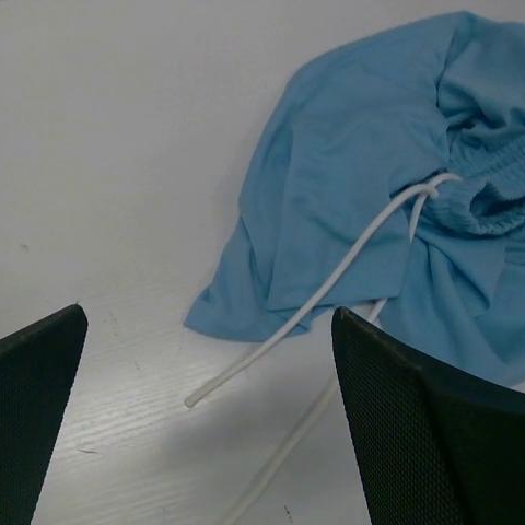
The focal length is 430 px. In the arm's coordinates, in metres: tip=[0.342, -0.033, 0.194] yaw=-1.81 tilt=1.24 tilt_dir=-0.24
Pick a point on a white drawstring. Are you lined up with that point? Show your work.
White drawstring: pixel (426, 190)
Going straight down, the gripper lands at: (212, 375)
Error right in the picture ~ 0.154 m
Error up in the picture ~ 0.127 m
Picture right, in the arm's axes = (cos(yaw), sin(yaw)) = (cos(-1.81), sin(-1.81)) = (-0.237, -0.972)
Picture up, in the arm's axes = (-sin(yaw), cos(yaw)) = (0.972, -0.237)
Move = error right * picture right + error up * picture up = 0.154 * (-0.237, -0.972) + 0.127 * (0.972, -0.237) = (0.087, -0.180) m
New position = tip + move = (0.342, -0.033) + (0.087, -0.180) = (0.429, -0.213) m
Length of the move = sqrt(0.087**2 + (-0.180)**2) = 0.200 m
Lined up (within 0.02 m)? 0.200 >= 0.02, so no
